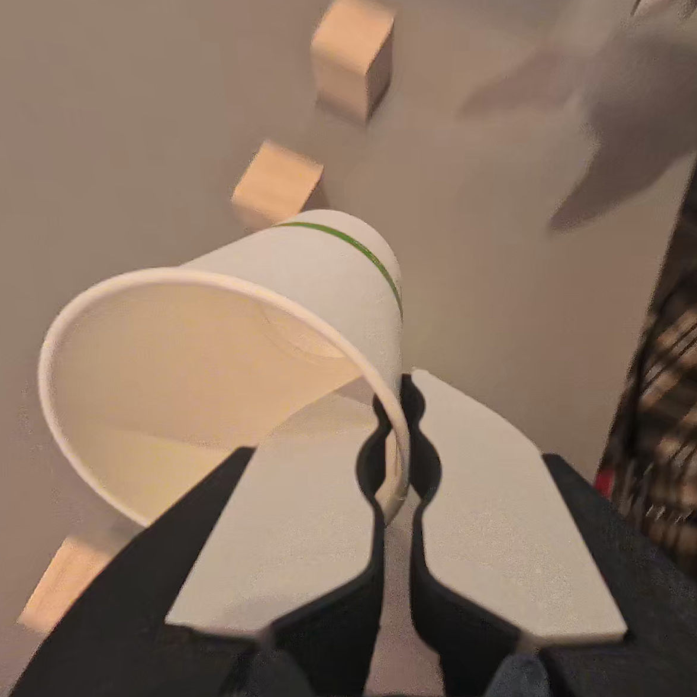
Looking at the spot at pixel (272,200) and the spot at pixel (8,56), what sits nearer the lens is the spot at pixel (272,200).
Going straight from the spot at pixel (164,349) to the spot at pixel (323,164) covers 247 millimetres.
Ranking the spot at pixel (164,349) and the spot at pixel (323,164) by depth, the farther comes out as the spot at pixel (323,164).
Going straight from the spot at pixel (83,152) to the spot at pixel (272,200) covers 148 millimetres.
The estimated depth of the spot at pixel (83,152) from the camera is 357 millimetres.
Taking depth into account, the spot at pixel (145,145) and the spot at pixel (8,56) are 113 millimetres apart.
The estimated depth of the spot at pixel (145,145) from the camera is 356 millimetres.
